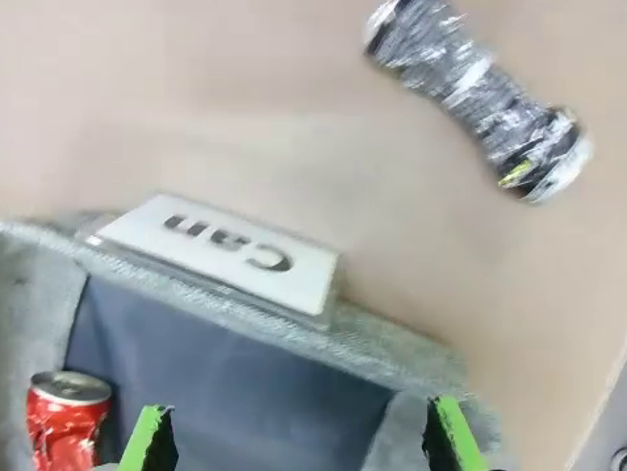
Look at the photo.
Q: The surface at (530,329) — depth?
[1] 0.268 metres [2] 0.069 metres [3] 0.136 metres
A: [1]
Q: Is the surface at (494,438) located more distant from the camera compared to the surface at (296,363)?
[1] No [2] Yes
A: [1]
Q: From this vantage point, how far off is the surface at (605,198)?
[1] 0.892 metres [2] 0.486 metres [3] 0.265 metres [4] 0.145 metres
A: [3]
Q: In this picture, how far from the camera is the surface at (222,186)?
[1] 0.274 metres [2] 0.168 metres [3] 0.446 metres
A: [1]
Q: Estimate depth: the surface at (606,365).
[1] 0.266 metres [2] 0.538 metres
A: [1]
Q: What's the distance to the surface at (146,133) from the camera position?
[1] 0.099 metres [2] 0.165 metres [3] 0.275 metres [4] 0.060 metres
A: [3]
